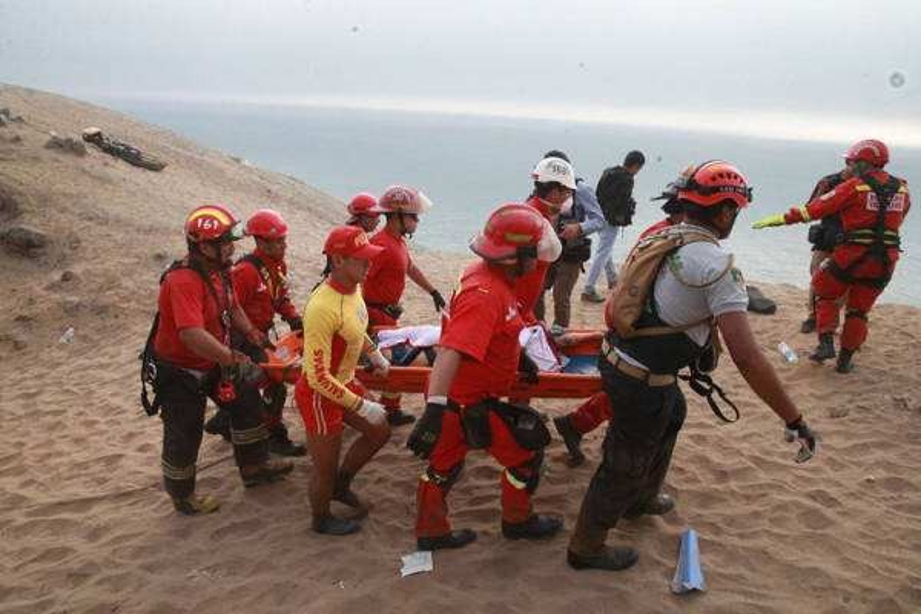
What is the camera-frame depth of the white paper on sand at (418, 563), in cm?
363.9
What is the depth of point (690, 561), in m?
3.570
